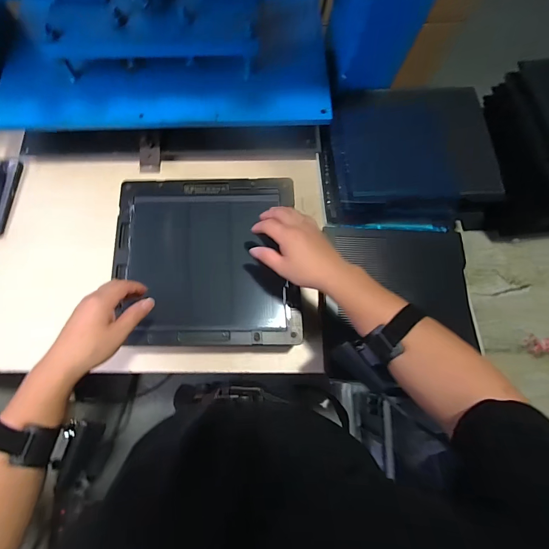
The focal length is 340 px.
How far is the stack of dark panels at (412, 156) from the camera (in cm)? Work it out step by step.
Edge pixels: (323, 157), (496, 157)
Physical size ≈ 31.0 cm
Size in pixels = 496 − 323 = 173 px
Depth = focal length × physical size / size in pixels = 340 × 31.0 / 173 = 60.9 cm
